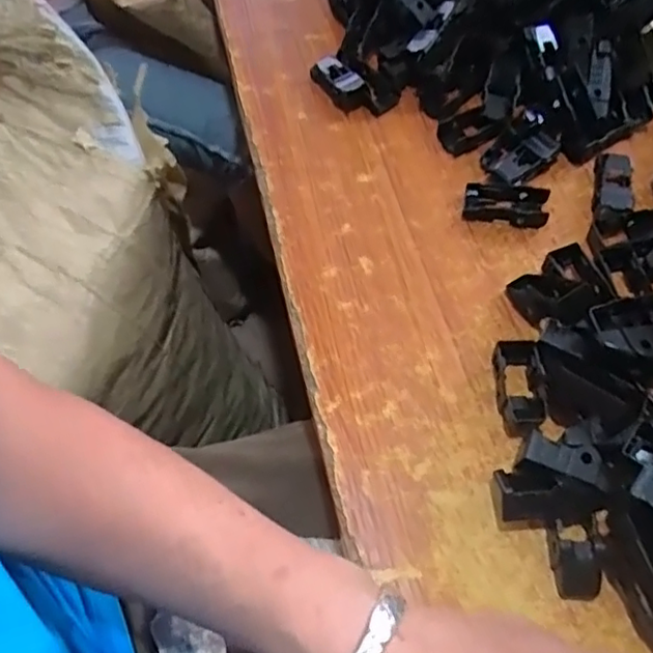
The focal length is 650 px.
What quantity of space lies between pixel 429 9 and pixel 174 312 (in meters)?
0.334

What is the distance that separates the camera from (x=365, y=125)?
484 millimetres

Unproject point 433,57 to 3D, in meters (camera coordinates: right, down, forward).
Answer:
(0.079, -0.198, 0.477)

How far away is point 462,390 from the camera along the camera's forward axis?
36.7 cm

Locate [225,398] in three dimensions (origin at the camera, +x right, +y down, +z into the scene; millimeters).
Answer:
(-113, 81, 727)

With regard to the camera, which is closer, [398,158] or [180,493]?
[180,493]

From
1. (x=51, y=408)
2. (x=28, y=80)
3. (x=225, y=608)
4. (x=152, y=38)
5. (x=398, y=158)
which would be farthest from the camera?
(x=152, y=38)

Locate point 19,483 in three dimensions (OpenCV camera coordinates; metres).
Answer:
(-0.127, 0.065, 0.269)

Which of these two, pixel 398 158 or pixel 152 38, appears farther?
pixel 152 38

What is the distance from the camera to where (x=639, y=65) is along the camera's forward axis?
1.532 ft

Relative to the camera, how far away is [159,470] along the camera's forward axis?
0.286 m

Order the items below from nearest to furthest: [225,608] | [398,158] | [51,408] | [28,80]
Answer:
[225,608] < [51,408] < [398,158] < [28,80]

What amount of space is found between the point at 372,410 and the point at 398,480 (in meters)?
0.042

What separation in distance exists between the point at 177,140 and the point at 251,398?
31.3 cm

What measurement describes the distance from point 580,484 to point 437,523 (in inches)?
2.85

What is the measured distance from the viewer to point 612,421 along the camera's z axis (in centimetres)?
33.0

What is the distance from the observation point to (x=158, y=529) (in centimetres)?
26.5

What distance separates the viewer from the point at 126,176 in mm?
523

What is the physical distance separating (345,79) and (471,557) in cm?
34.6

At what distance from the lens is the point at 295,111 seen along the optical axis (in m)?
0.490

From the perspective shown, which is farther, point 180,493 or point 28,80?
point 28,80

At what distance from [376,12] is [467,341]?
0.940 ft

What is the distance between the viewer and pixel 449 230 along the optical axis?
43.1 centimetres
